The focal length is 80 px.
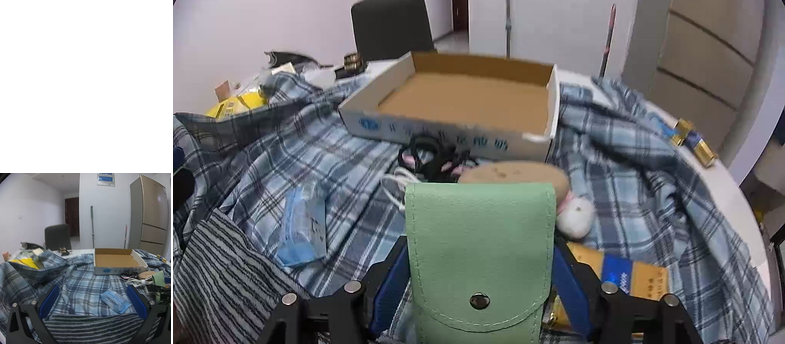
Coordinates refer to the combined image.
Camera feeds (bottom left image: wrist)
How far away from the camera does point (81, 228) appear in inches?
56.85

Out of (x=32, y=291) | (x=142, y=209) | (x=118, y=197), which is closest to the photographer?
(x=32, y=291)

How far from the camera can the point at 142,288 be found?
224 mm

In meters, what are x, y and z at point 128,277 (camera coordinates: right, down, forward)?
(0.170, 0.075, 0.280)

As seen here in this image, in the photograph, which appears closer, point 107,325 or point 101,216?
point 107,325

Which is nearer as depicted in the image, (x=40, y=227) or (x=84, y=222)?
(x=84, y=222)

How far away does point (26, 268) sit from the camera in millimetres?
159

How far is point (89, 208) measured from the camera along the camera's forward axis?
1257mm

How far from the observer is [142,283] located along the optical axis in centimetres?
21.2

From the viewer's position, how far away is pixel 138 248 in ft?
3.361

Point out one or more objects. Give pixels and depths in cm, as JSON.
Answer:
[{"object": "grey striped cloth", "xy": [93, 327], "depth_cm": 11.3}]

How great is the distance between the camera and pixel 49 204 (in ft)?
7.130

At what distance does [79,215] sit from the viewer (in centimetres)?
133.4

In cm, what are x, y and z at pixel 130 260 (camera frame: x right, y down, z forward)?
(24.6, 0.8, 40.0)

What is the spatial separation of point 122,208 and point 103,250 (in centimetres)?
125.3

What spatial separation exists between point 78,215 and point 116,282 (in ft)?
13.274

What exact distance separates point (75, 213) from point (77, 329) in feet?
13.967

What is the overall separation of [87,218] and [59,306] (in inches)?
57.09
